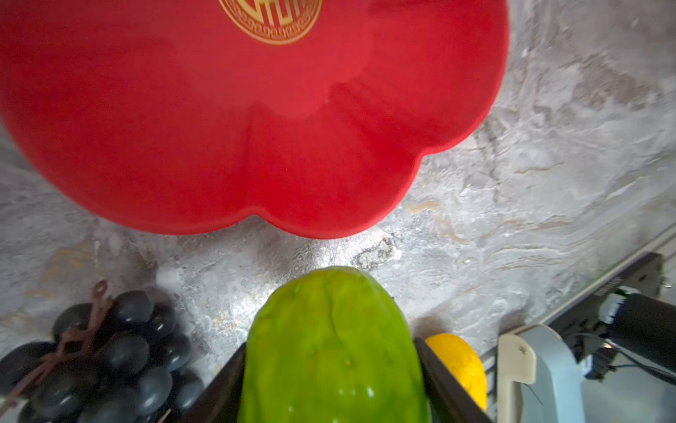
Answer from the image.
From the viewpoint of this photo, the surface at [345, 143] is 0.14 meters away.
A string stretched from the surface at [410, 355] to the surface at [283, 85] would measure 0.14 meters.
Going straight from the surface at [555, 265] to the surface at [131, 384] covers 0.36 meters.
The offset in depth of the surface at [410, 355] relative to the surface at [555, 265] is -0.18 meters.
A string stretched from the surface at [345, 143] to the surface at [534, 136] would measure 0.19 meters.
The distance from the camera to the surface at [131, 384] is 0.10 meters.
